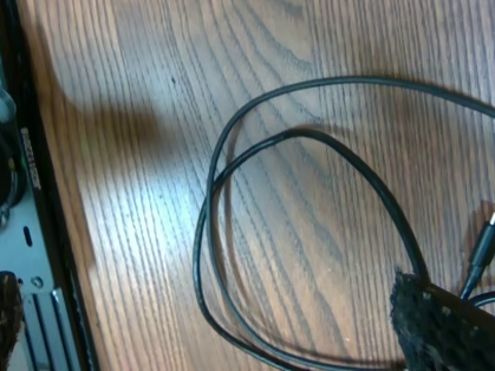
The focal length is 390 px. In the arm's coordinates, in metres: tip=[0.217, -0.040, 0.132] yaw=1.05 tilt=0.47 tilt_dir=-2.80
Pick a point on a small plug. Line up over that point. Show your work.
Small plug: at (493, 233)
Going straight down, the gripper lands at: (296, 182)
Error right in the image ≈ 0.098 m
Error up in the image ≈ -0.015 m
Image right, in the arm's axes = (cos(yaw), sin(yaw)) = (cos(1.05), sin(1.05)) = (0.498, 0.867)
Image up, in the arm's axes = (-sin(yaw), cos(yaw)) = (-0.867, 0.498)
Move = error right * image right + error up * image up = 0.098 * (0.498, 0.867) + (-0.015) * (-0.867, 0.498) = (0.062, 0.077) m
Target = tip + move = (0.217, -0.040) + (0.062, 0.077) = (0.279, 0.037) m
Length of the move = sqrt(0.062^2 + 0.077^2) = 0.099 m
Lined up already (within 0.02 m)? 0.099 >= 0.02, so no
